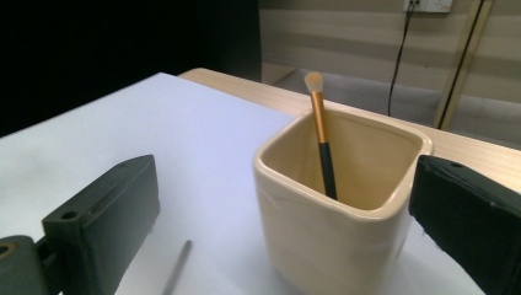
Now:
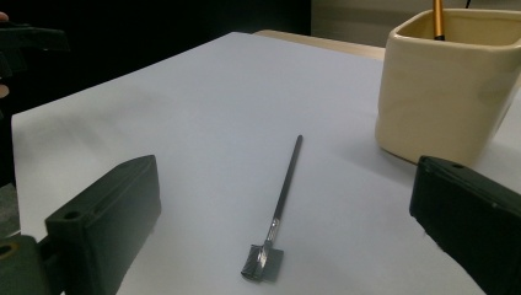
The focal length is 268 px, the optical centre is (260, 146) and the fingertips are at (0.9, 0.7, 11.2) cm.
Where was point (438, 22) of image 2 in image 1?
[320, 128]
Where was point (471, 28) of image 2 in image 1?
[359, 134]
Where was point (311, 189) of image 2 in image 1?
out of view
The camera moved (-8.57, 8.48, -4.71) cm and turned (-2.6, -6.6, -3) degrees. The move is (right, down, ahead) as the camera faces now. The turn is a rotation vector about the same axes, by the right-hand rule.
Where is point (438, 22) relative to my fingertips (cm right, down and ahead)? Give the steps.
Match in image 1: (320, 128)
Lens distortion: small
Without the rotation = (320, 128) rotated by (2.6, 6.6, 3) degrees = (355, 119)
Disparity in y = 119 - 22 = 97 px
Pixels from centre = 119 - 146 = -27 px
Depth = (focal length * move down - pixels from centre * move ahead) / disparity = (268 * 8.48 - (-27) * (-4.71)) / 97 = (2272.64 - 127.17) / 97 = 2145.47 / 97 = 22.1 cm
Right of the camera: about 14.9 cm
Down from the camera: about -10.3 cm
Offset = (right, down, depth) - fingertips = (14.9, -10.3, 22.1) - (0.9, 0.7, 11.2) = (14.0, -11.0, 10.9) cm
Would the fingertips close on that exact spot? no
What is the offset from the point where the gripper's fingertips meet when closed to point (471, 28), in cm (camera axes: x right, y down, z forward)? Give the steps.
Match in image 1: (359, 134)
Lens distortion: small
Without the rotation = (359, 134) rotated by (2.6, 6.6, 3) degrees = (397, 127)
Disparity in y = 127 - 28 = 99 px
Pixels from centre = 127 - 146 = -19 px
Depth = (focal length * move down - pixels from centre * move ahead) / disparity = (268 * 8.48 - (-19) * (-4.71)) / 99 = (2272.64 - 89.49) / 99 = 2183.15 / 99 = 22.1 cm
Right of the camera: about 17.6 cm
Down from the camera: about -9.8 cm
Offset = (right, down, depth) - fingertips = (17.6, -9.8, 22.1) - (0.9, 0.7, 11.2) = (16.7, -10.5, 10.9) cm
Would the fingertips close on that exact spot? no
